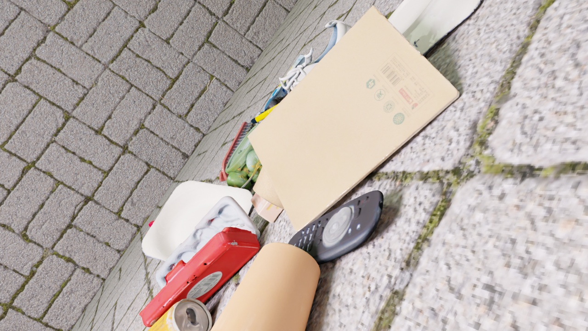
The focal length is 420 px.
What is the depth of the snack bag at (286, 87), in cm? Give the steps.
Edge pixels: (311, 56), (251, 120)
Physical span across the line of sight: about 20.2 cm
Span in the image = sqrt((311 - 251)^2 + (120 - 56)^2) = 88 px
Depth = focal length * physical span / span in the image = 420 * 20.2 / 88 = 96.4 cm
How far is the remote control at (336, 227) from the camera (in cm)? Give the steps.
Edge pixels: (288, 243), (381, 192)
Physical span across the line of sight: about 9.7 cm
Span in the image = sqrt((381 - 288)^2 + (243 - 192)^2) = 106 px
Depth = focal length * physical span / span in the image = 420 * 9.7 / 106 = 38.4 cm
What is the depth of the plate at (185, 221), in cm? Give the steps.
Edge pixels: (142, 251), (248, 190)
Physical span across the line of sight: about 20.8 cm
Span in the image = sqrt((248 - 142)^2 + (251 - 190)^2) = 122 px
Depth = focal length * physical span / span in the image = 420 * 20.8 / 122 = 71.6 cm
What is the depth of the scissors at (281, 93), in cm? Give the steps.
Edge pixels: (300, 71), (263, 109)
Physical span across the line of sight: about 11.1 cm
Span in the image = sqrt((300 - 263)^2 + (109 - 71)^2) = 53 px
Depth = focal length * physical span / span in the image = 420 * 11.1 / 53 = 88.0 cm
